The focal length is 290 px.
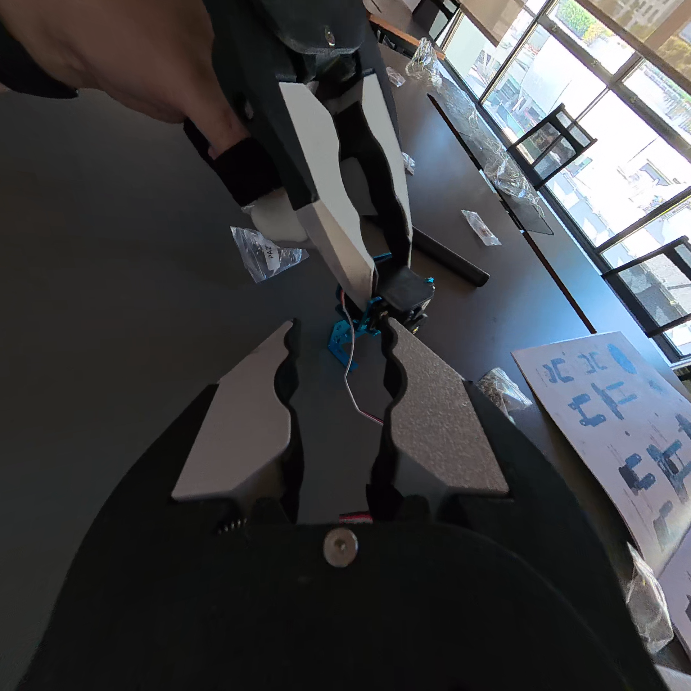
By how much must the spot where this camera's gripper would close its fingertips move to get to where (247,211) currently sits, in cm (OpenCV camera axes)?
(-7.7, -9.4, 7.9)

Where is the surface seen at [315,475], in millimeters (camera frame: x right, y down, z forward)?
(-17, 73, 162)

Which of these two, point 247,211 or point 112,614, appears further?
point 247,211

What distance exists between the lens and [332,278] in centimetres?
23.9

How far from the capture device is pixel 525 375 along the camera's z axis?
28.5 centimetres

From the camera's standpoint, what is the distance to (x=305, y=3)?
0.358 feet

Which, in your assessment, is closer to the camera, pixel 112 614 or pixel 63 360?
pixel 112 614

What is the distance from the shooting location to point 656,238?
2.512 meters

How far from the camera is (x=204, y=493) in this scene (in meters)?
0.063

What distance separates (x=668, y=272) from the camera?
5.580 feet

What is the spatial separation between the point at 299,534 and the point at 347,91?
0.187 meters

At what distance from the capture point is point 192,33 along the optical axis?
0.116m

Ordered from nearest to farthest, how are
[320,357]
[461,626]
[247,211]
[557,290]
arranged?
[461,626] → [320,357] → [247,211] → [557,290]

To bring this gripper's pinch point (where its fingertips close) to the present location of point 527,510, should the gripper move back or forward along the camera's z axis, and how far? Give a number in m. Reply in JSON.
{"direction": "back", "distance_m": 0.094}

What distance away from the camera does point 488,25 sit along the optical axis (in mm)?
3344

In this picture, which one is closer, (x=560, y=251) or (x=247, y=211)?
(x=247, y=211)

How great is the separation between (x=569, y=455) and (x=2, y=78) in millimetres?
444

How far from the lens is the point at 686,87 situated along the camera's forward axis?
7.283 feet

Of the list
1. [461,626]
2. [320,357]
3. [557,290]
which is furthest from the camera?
[557,290]

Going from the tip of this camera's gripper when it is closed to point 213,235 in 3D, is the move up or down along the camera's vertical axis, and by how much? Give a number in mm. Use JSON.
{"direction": "up", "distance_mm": 66}

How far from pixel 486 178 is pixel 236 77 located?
1.778ft

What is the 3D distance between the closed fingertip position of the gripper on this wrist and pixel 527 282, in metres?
0.340

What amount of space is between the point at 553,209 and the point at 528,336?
3.705 m

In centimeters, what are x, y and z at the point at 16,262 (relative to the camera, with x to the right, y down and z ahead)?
(-16.9, -4.3, 14.9)

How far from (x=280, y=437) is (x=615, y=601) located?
0.069 m

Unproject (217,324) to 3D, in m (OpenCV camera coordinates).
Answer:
(-0.079, -0.013, 0.179)

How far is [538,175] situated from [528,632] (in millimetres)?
2882
